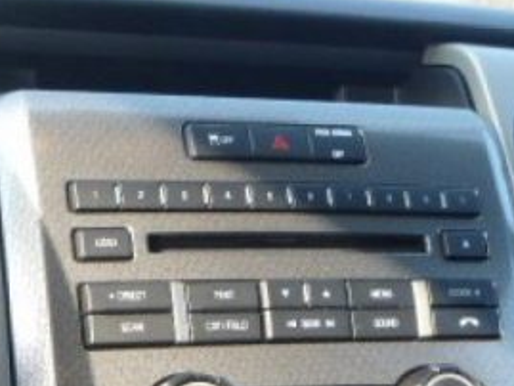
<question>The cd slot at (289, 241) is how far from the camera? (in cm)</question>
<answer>About 87.1 cm</answer>
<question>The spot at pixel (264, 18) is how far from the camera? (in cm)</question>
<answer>About 95.3 cm</answer>
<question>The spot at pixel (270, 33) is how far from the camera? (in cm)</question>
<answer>About 96.6 cm</answer>
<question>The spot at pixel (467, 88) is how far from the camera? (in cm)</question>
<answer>About 96.1 cm</answer>
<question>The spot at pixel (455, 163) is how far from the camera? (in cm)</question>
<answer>About 91.5 cm</answer>
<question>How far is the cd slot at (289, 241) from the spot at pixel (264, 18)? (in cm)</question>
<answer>About 14.5 cm</answer>
